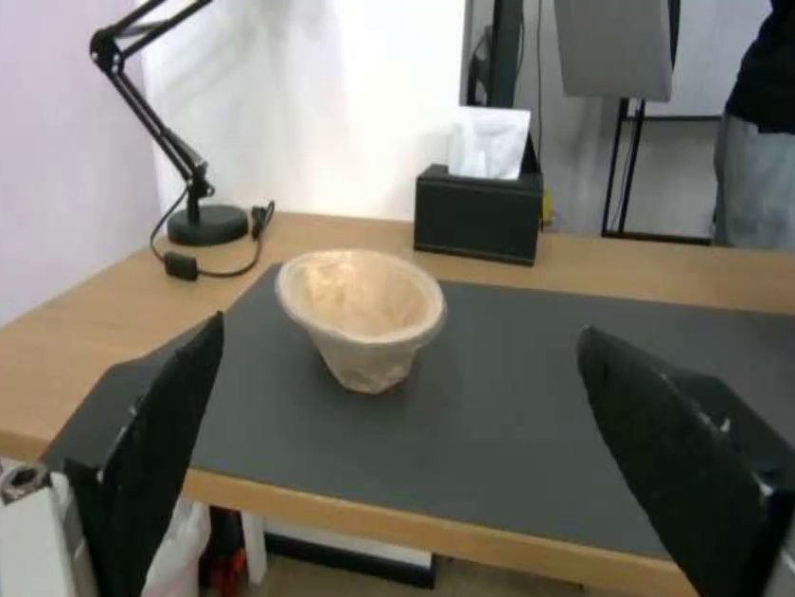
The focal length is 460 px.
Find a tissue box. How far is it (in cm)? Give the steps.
Pixel: (467, 216)
Edges: (415, 197), (541, 203)
Size in the image = √((541 − 415)² + (203 − 197)²) = 126 px
Real size ≈ 19.3 cm
Distance from the camera = focal length × real size / size in the image = 460 × 19.3 / 126 = 70.5 cm
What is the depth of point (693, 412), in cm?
8.9
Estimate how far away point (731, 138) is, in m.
1.204
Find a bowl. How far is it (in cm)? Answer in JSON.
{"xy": [369, 306], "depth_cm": 52.3}
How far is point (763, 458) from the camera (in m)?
0.079
